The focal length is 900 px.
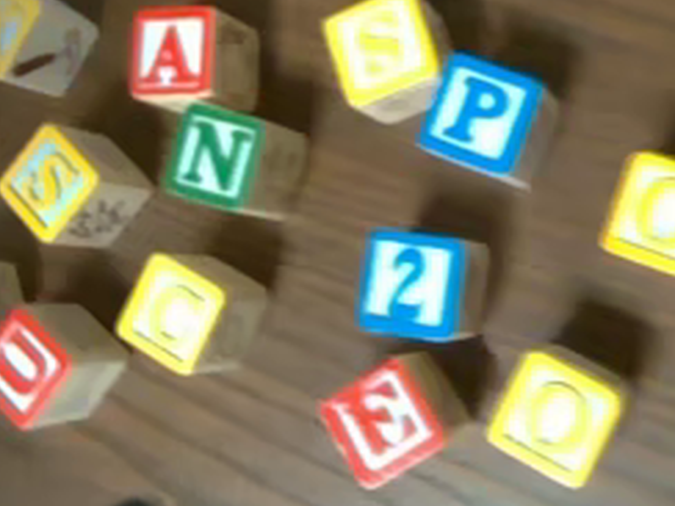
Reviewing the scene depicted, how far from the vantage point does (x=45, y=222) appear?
32.2 centimetres

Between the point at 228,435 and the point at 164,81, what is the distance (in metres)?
0.121

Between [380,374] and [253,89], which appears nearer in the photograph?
[380,374]

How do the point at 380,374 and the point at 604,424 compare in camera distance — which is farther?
the point at 380,374

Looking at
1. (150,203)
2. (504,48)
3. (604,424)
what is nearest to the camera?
(604,424)

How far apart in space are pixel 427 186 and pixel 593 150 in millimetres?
56

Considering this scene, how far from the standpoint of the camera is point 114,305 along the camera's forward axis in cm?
34.5

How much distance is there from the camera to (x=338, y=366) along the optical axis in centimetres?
30.7

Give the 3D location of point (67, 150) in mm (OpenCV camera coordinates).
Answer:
(-86, -34, 319)

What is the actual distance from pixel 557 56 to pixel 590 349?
0.094 metres

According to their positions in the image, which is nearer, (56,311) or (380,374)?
(380,374)

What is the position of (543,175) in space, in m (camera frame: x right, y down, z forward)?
(0.066, -0.025, 0.280)

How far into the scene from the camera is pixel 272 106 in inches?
12.70

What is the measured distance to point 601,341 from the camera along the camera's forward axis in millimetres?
270

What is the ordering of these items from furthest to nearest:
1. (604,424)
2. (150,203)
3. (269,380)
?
(150,203), (269,380), (604,424)

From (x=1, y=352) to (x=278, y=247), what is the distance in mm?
96

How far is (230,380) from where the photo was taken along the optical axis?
32.4 centimetres

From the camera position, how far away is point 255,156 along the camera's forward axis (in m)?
0.290

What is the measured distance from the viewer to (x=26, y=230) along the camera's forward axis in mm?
364

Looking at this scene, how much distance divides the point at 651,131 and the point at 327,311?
0.122 metres

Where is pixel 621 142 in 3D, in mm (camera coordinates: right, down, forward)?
(89, -35, 270)

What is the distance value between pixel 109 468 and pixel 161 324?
2.87 inches

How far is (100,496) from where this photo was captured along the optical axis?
0.344 meters
